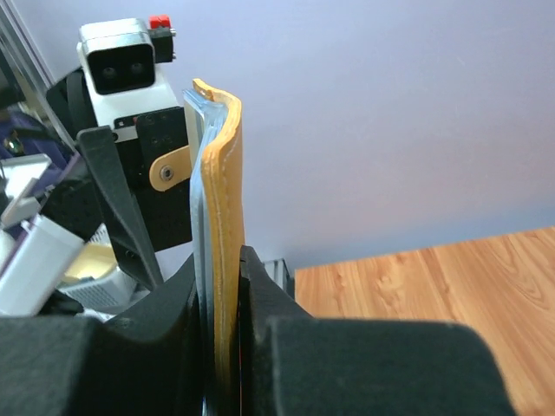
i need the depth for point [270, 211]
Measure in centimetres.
Approx. 75.2 centimetres
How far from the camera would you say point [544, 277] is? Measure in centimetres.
Approx. 61.8 centimetres
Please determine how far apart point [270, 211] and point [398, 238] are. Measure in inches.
Approx. 10.2 inches
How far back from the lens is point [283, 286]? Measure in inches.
Approx. 29.8 inches
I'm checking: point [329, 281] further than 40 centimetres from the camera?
Yes
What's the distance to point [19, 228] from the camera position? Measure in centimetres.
Approx. 50.4 centimetres
